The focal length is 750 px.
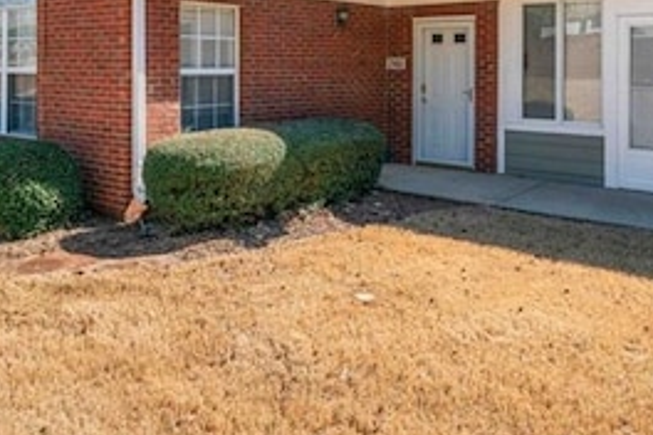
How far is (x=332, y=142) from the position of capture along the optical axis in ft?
31.5

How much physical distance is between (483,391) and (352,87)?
802 cm

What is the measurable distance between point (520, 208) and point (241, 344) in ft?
17.7

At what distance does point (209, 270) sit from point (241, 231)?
1.41 meters

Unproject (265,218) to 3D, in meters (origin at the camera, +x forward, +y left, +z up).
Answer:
(9.08, 0.73, 0.02)

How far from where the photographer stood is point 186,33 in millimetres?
9406

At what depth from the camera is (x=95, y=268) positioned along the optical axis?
7.45m

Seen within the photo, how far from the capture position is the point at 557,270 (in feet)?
23.6

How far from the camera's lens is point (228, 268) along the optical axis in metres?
7.37

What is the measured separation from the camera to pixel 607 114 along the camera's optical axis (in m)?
10.6

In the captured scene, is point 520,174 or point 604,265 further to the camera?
point 520,174

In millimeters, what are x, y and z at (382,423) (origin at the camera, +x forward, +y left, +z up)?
(4405, -312, -1124)

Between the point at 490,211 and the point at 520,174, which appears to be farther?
the point at 520,174

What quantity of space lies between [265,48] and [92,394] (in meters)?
6.70

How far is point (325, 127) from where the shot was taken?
10153mm

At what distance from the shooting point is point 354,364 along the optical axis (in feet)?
17.0

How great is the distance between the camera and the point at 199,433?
14.1ft

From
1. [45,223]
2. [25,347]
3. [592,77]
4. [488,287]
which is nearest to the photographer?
[25,347]

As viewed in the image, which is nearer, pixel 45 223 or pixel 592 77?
pixel 45 223

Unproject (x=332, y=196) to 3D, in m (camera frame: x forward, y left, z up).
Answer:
(9.87, -0.08, 0.31)

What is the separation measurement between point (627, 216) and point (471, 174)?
3149 millimetres

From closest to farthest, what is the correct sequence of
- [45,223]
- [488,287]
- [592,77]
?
[488,287] < [45,223] < [592,77]

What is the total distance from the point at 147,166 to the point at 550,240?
4.53 meters
